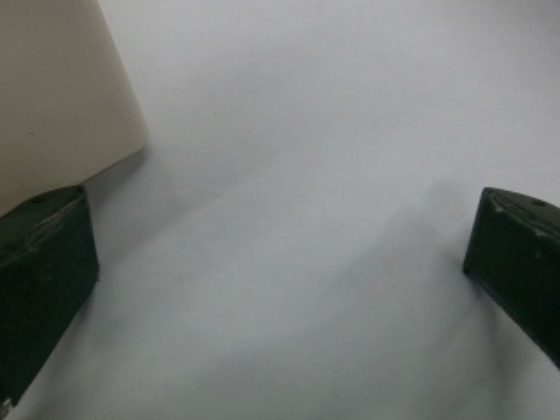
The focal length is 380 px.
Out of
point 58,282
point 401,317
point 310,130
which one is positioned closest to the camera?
point 58,282

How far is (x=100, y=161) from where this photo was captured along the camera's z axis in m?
0.099

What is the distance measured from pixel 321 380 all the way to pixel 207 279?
1.41 inches

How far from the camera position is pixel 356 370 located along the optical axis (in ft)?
0.293

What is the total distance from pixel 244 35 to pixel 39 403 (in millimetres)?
120

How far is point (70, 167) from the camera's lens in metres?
0.093

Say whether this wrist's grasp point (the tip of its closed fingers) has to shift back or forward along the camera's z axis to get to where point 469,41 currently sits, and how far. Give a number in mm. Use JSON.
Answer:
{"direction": "forward", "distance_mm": 25}

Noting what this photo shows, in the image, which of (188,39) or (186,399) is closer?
(186,399)

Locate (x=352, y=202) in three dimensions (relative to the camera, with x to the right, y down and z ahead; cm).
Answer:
(2.0, -0.2, 10.7)

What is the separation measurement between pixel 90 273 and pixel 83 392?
2.7 centimetres

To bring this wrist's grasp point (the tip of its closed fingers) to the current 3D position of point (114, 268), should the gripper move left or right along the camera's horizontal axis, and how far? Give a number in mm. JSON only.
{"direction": "left", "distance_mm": 43}

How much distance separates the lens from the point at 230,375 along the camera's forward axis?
86 millimetres

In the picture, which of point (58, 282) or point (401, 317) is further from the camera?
point (401, 317)

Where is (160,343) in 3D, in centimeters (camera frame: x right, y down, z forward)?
(-2.8, 3.1, 8.7)

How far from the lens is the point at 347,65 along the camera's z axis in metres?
0.128

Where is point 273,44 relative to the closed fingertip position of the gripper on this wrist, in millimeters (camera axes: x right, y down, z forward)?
(-5, -58, 17)

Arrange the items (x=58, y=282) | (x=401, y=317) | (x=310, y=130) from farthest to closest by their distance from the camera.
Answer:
(x=310, y=130) → (x=401, y=317) → (x=58, y=282)

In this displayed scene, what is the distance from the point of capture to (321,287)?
3.79 inches

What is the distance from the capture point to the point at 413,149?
0.116 meters

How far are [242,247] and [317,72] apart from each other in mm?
65

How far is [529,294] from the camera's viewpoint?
7.2 cm

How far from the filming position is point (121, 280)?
90mm

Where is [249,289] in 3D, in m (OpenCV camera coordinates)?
(-0.008, 0.020, 0.094)

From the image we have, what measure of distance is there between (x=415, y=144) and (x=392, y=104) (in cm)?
1.6

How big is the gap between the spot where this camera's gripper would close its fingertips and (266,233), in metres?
0.013

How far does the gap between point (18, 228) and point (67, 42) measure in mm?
37

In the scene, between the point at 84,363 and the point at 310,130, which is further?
the point at 310,130
